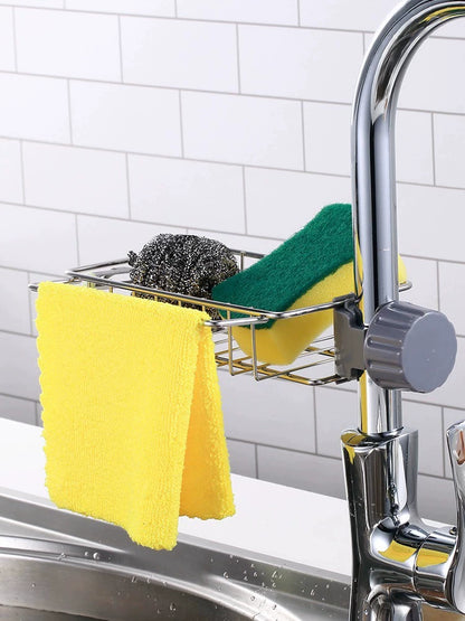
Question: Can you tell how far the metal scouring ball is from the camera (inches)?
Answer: About 47.4 in.

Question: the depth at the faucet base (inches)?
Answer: About 44.3 in.

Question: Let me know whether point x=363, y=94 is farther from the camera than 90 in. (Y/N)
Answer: N.

